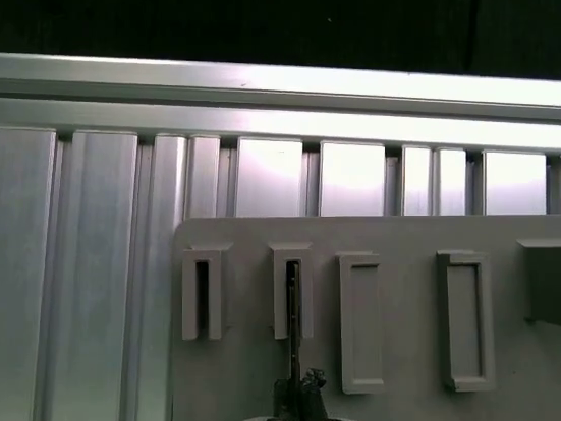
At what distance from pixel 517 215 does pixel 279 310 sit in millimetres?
120

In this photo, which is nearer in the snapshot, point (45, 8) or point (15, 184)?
point (15, 184)

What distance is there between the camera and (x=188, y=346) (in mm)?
176

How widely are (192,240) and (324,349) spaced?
0.076 m

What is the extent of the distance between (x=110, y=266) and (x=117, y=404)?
62 mm

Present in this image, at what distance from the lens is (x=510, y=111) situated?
0.650ft

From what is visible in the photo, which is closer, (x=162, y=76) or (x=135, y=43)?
(x=162, y=76)

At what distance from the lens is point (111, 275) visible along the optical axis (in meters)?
0.180

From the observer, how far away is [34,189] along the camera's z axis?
18.1 centimetres

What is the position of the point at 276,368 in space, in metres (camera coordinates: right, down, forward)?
(-0.002, 0.070, 0.176)

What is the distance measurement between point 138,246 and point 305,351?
89 mm

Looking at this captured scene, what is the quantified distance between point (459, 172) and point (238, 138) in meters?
0.106

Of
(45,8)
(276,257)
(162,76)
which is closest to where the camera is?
(276,257)

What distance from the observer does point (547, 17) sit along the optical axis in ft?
3.476

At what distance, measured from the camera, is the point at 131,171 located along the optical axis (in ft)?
0.607

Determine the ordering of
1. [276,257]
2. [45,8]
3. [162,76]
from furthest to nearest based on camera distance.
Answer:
[45,8] > [162,76] > [276,257]

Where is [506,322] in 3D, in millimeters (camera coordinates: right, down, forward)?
(102, 51, 183)

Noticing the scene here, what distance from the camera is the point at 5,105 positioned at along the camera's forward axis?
18.4cm

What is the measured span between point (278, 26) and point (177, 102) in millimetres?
911

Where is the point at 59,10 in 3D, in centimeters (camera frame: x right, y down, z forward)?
(-54.8, -49.6, 98.4)

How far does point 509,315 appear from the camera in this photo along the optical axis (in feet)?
0.601

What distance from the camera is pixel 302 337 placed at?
0.536 feet
